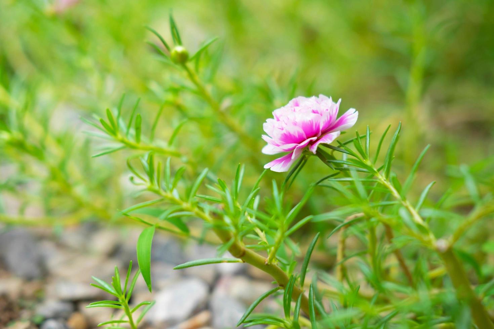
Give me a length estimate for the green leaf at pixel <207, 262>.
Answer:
0.9 inches
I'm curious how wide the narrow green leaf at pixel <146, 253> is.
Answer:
0.2 inches
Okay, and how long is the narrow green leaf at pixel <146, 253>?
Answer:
0.8 inches
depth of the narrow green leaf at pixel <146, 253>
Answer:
6.8 inches
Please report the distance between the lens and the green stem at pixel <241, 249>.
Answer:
6.7 inches
